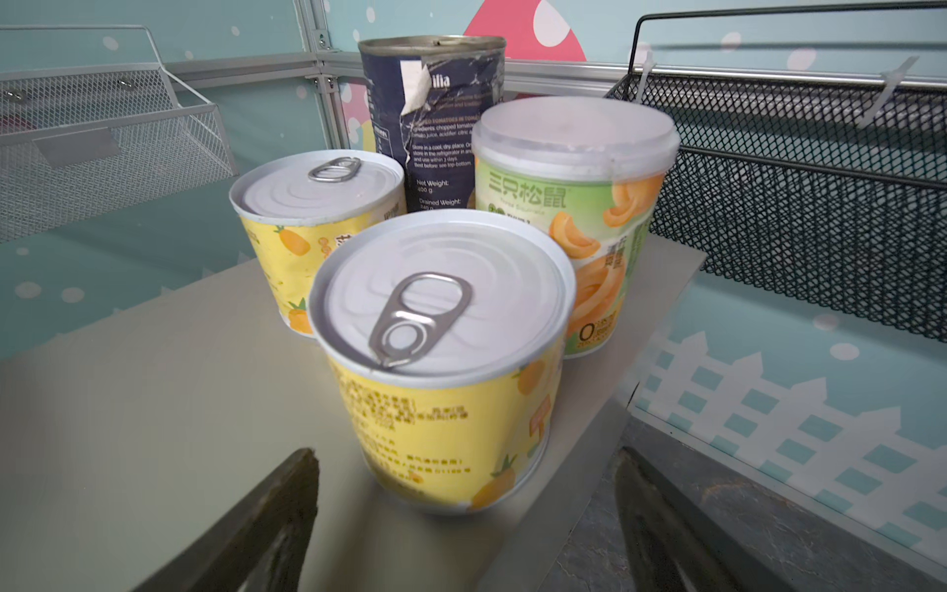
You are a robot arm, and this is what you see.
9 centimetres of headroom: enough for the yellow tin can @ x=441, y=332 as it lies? yes
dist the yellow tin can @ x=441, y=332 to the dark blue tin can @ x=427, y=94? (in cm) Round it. 11 centimetres
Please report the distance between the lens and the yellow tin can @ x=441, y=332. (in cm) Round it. 8 centimetres
